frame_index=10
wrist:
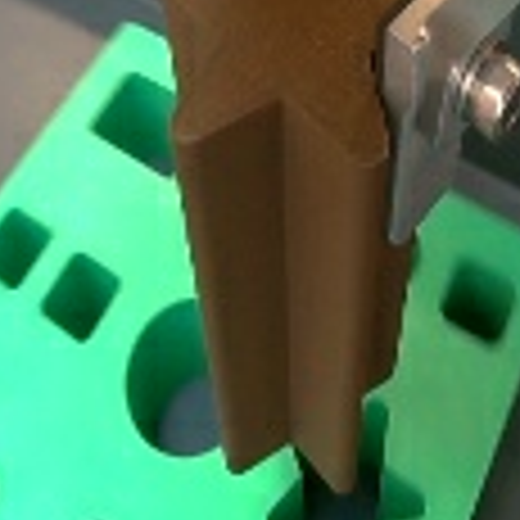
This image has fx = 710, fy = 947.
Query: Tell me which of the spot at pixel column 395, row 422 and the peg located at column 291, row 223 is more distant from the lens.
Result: The spot at pixel column 395, row 422, it's more distant.
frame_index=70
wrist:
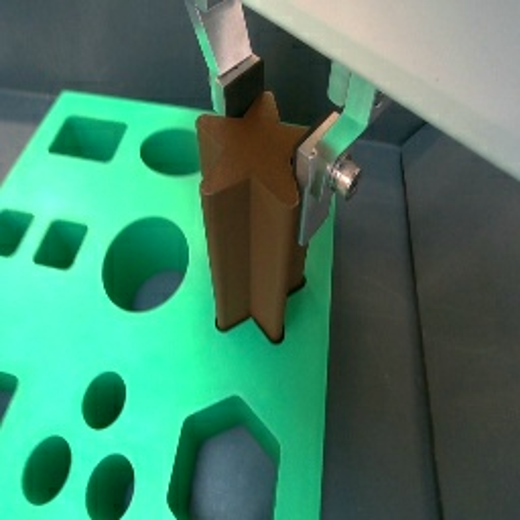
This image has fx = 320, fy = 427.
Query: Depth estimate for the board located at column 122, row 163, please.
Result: Close to 24 cm.
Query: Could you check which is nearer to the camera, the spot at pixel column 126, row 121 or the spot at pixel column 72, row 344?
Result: The spot at pixel column 72, row 344 is nearer.
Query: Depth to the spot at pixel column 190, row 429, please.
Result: Somewhere near 16 cm.
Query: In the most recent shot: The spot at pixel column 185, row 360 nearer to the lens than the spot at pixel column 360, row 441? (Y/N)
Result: Y
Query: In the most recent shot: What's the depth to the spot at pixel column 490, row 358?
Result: Looks like 19 cm.
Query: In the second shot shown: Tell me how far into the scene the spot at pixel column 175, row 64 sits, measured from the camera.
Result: Depth: 30 cm.
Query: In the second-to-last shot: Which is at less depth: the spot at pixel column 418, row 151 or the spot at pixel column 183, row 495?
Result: That would be the spot at pixel column 418, row 151.
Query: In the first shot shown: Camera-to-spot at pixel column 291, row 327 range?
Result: The depth is 15 cm.
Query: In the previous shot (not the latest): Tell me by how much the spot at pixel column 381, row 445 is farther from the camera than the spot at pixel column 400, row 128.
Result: 17 cm, approximately.
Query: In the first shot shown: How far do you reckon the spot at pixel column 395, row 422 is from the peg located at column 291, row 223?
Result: I'd say 15 cm.
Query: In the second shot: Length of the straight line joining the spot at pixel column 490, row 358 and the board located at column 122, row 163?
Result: Estimated: 27 cm.
